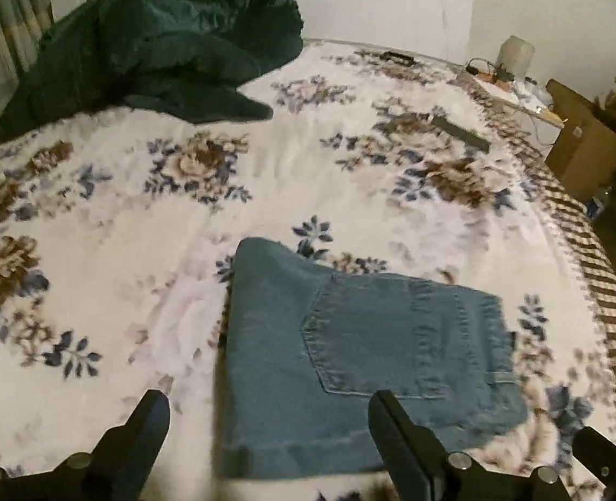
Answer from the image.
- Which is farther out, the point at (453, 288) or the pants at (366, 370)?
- Looking at the point at (453, 288) and the pants at (366, 370), the one further back is the point at (453, 288).
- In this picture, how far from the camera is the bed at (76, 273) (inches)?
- From the viewpoint of this photo, the bed at (76, 273) is 13.1 in away.
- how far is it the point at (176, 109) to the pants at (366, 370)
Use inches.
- The distance from the point at (176, 109) to the pants at (366, 370) is 24.5 in.
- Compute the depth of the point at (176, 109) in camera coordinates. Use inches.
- The camera sees the point at (176, 109) at a depth of 24.3 in.
